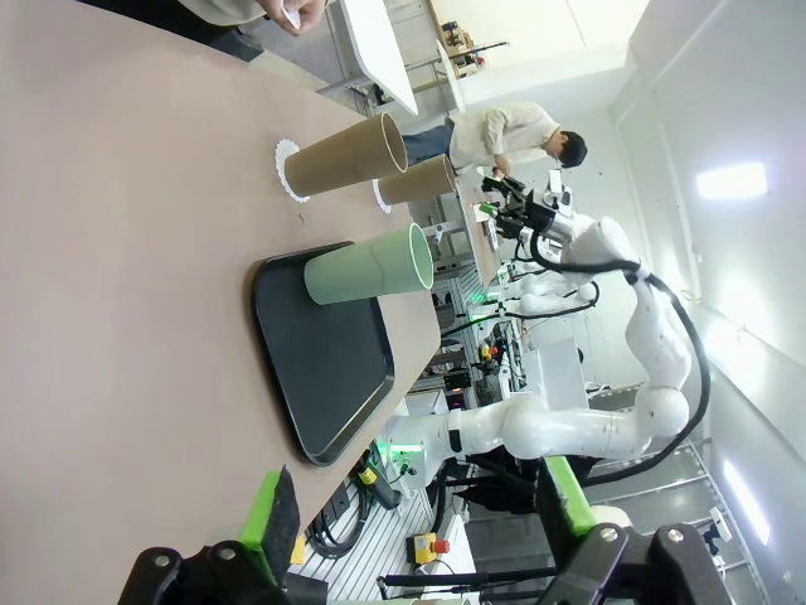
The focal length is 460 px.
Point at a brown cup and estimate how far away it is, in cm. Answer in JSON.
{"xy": [365, 151], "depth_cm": 55.8}
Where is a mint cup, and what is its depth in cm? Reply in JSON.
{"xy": [391, 264], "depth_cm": 54.9}
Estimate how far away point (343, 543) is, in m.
0.79
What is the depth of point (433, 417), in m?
1.08
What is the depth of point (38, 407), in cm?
23.2
